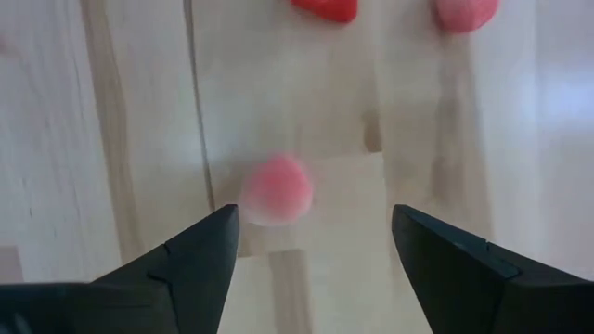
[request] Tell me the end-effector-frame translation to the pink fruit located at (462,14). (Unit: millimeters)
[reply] Right 64 mm, up 73 mm, forward 55 mm
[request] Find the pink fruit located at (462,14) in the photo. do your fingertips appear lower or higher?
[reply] Lower
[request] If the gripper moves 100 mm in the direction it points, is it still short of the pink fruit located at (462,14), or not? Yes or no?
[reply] No
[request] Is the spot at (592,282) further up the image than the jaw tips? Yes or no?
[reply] No
